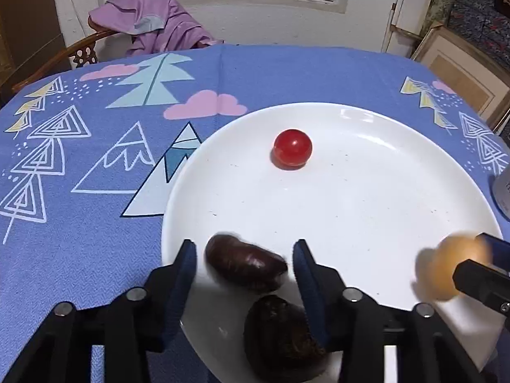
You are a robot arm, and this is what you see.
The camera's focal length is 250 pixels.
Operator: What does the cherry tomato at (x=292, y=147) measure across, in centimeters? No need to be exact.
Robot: About 3 centimeters
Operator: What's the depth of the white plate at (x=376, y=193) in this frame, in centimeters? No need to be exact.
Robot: About 19 centimeters
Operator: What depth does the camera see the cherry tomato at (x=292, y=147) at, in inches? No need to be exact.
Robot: About 7 inches
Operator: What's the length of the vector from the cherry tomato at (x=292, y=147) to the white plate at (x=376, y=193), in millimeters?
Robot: About 82 millimeters
